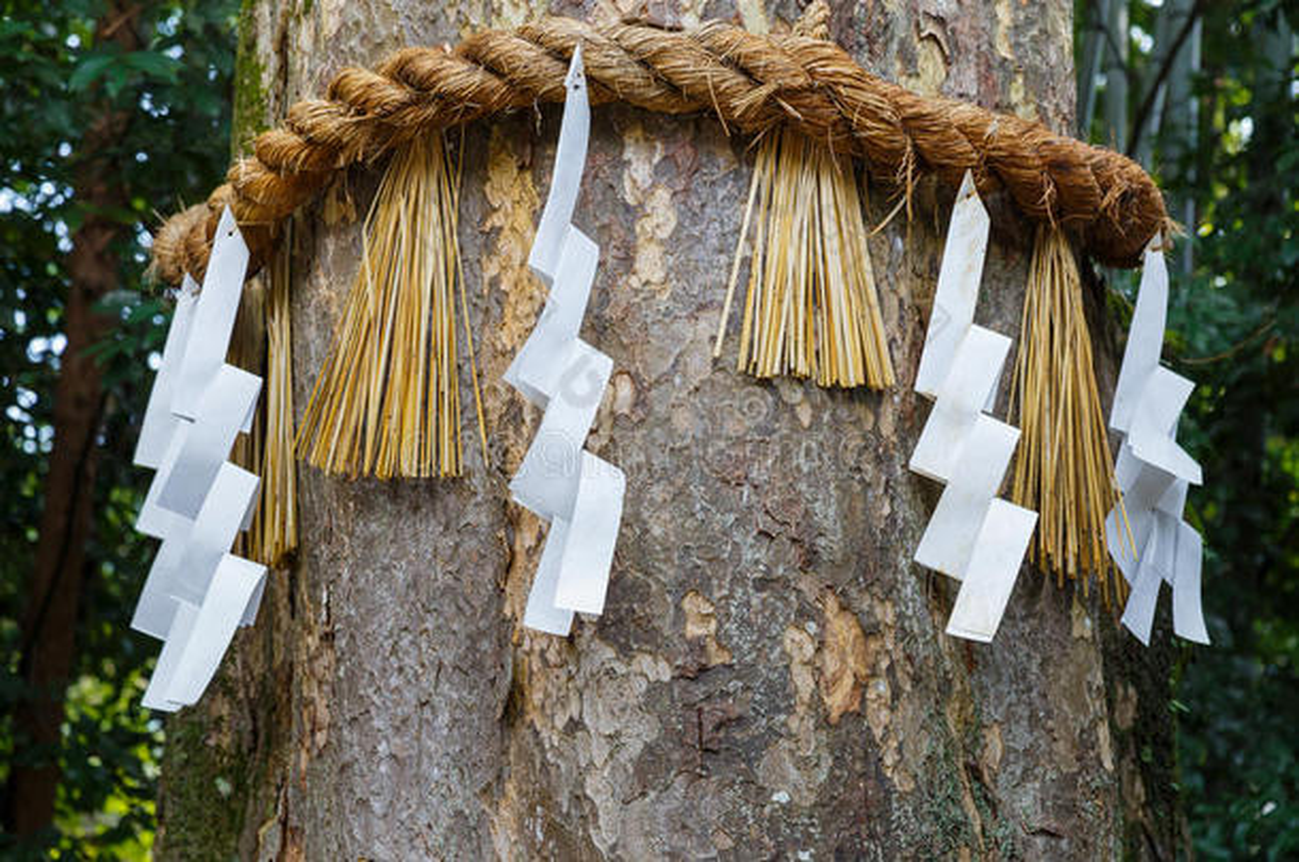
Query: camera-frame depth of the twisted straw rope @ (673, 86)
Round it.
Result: Approx. 153 cm
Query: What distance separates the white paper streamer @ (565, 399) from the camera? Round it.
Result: Approx. 150 cm
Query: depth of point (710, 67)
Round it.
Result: Approx. 152 cm
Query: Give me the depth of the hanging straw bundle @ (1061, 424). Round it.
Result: Approx. 169 cm
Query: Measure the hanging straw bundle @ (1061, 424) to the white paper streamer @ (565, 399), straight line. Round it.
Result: Approx. 46 cm
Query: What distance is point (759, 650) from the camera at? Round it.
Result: Approx. 150 cm
